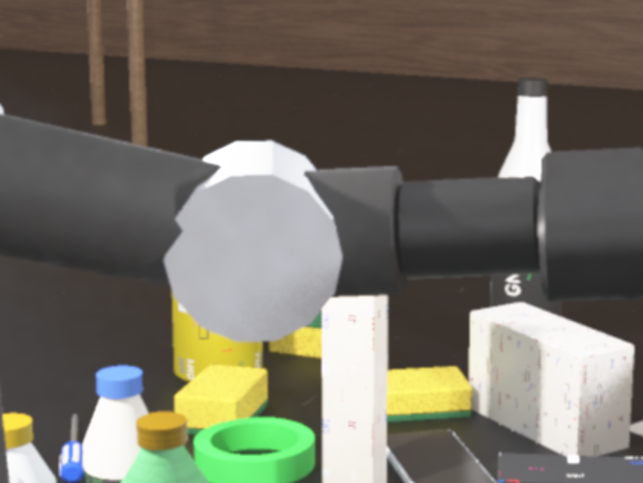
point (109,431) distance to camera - 0.97 m
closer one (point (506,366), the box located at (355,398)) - the box located at (355,398)
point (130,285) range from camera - 1.81 m
